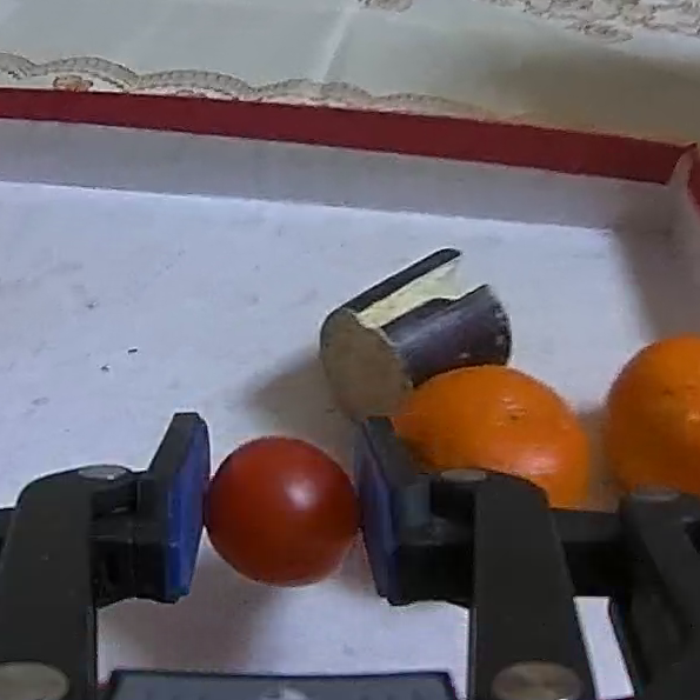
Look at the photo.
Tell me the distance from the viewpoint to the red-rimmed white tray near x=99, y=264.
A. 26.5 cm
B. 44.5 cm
A
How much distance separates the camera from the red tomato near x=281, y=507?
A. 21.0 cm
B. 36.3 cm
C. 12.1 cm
C
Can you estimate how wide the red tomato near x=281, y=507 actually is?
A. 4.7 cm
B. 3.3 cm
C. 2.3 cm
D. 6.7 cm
C
